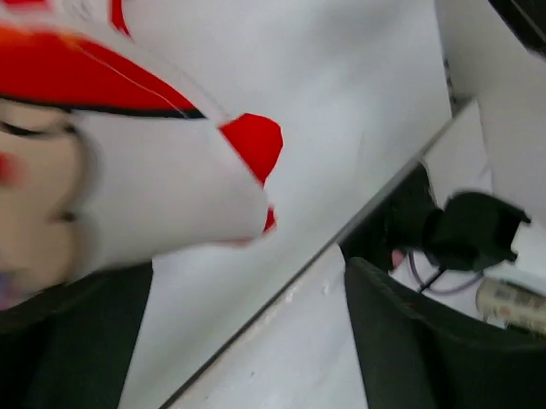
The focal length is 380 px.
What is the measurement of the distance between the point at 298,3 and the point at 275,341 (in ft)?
1.138

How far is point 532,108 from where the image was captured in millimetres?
605

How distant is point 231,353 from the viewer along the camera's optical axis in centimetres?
36.8

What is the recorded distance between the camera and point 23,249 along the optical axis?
112mm

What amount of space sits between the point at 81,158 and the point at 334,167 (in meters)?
0.352

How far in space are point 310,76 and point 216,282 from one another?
23.1 cm

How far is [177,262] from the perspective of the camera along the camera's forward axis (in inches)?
12.79

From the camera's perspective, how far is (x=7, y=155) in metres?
0.112

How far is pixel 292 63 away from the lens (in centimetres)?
38.6

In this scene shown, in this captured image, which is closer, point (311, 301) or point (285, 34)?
point (285, 34)

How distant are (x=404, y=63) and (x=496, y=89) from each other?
219mm

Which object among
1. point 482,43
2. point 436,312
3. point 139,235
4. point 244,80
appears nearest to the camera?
point 436,312

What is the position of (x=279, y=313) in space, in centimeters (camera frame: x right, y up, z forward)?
(0.7, -11.6, 40.4)

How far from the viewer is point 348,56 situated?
44.0cm

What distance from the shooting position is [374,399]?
0.380 ft

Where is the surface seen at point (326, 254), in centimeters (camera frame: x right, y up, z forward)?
(6.1, -5.8, 44.4)

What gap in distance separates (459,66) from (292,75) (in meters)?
0.401

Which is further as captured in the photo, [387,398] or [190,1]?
[190,1]

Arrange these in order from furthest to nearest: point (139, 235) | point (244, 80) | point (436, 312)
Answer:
point (244, 80) > point (139, 235) > point (436, 312)

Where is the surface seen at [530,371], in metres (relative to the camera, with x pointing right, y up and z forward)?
(0.034, -0.022, 0.050)

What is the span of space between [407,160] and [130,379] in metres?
0.437

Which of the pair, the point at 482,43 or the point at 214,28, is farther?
the point at 482,43

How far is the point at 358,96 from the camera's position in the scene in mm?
459
